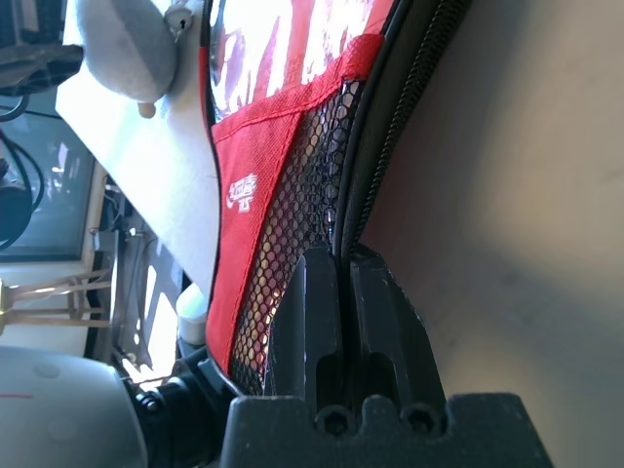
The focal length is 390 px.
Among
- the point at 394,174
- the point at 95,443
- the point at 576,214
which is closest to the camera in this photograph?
the point at 576,214

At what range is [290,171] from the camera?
0.15 meters

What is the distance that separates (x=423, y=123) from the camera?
138 mm

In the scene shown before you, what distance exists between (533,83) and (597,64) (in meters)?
0.01

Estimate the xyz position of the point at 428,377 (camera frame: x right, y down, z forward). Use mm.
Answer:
(26, 30, 80)

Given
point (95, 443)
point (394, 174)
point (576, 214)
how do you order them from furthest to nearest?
point (95, 443) > point (394, 174) > point (576, 214)

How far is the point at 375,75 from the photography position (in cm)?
11.4

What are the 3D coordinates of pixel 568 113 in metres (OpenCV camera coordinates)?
(0.073, -0.034, 0.106)

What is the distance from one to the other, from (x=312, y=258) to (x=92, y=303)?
298.9 cm

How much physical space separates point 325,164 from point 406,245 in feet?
0.14

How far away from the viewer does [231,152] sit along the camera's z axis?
0.18m

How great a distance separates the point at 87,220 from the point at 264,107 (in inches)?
126.09

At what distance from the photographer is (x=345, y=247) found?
119 mm

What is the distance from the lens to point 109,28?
0.26 meters

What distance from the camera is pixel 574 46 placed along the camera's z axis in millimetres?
105

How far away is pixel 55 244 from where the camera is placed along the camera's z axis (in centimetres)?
284.5

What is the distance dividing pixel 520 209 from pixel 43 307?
3008 mm

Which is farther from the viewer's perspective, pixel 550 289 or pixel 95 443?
pixel 95 443

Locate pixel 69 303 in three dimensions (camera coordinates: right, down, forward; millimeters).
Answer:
(-1593, 468, 2557)

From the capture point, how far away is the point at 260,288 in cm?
15.4

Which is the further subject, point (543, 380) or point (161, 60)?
point (161, 60)

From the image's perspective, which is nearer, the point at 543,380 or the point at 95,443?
the point at 543,380
